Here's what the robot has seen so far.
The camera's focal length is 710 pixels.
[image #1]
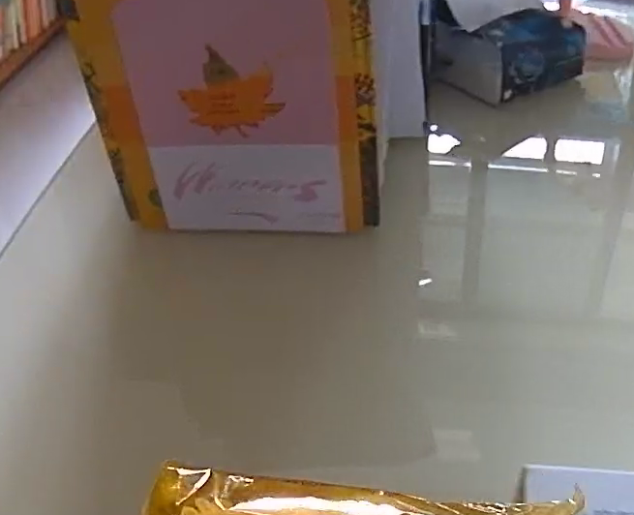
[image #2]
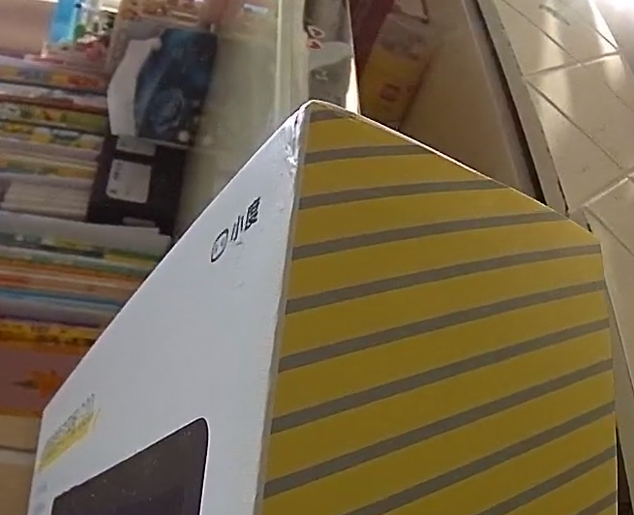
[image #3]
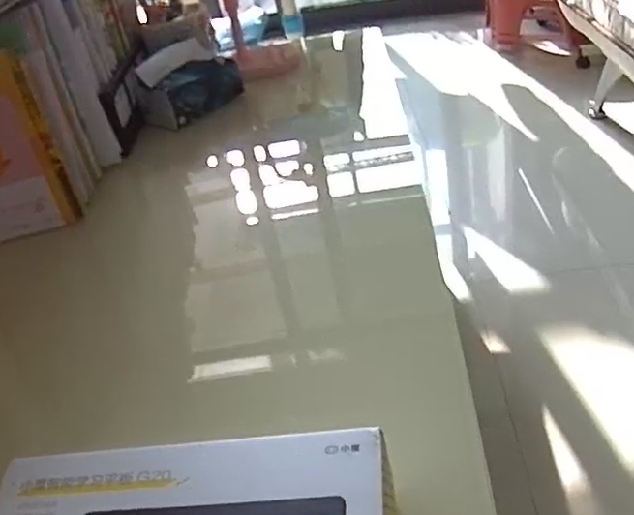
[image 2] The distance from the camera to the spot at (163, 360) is 127 mm.
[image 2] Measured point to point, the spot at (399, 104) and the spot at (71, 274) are 364 mm apart.
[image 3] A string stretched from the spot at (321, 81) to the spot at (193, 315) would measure 517 mm.
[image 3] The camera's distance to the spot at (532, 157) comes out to 1534 mm.
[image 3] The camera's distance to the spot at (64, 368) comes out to 621 mm.
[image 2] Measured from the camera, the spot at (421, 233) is 109 mm away.
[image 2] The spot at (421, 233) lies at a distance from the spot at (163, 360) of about 51 mm.
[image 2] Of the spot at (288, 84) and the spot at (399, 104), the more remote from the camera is the spot at (399, 104).
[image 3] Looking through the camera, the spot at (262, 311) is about 633 mm away.
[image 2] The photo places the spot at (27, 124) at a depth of 805 mm.
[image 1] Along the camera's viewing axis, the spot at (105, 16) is 418 mm out.
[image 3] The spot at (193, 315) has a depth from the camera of 647 mm.
